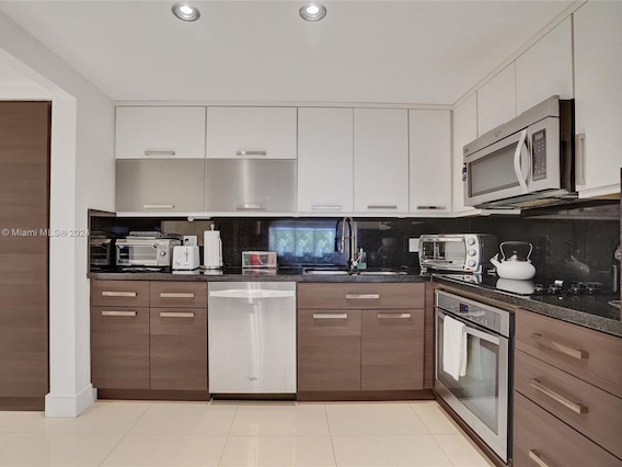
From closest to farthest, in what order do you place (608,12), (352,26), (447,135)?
1. (608,12)
2. (352,26)
3. (447,135)

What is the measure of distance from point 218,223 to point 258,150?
779 mm

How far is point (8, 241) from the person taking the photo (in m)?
2.34

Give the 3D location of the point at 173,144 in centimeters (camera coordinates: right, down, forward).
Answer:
(-111, -72, 283)

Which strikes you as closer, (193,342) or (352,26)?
(352,26)

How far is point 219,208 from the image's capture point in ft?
9.32

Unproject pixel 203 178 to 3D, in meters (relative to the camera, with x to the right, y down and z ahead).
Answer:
(-0.87, -0.45, 2.84)

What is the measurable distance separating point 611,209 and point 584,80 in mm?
687

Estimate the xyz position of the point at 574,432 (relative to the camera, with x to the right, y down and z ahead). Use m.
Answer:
(0.97, 0.73, 1.34)

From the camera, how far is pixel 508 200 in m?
2.14

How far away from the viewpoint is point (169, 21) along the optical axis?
179 cm

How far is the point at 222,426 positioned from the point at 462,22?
8.80ft

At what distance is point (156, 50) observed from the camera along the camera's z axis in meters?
2.07

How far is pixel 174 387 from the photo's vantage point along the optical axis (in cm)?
252

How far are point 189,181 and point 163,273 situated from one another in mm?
768

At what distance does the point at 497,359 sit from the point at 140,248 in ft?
8.39

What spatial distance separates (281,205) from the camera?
9.39 ft

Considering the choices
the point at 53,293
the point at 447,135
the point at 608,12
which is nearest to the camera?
the point at 608,12

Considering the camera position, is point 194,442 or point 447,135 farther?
point 447,135

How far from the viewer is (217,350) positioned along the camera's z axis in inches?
99.4

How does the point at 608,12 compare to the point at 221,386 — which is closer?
the point at 608,12

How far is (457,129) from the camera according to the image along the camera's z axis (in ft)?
9.39

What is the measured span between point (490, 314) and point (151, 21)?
2.30m
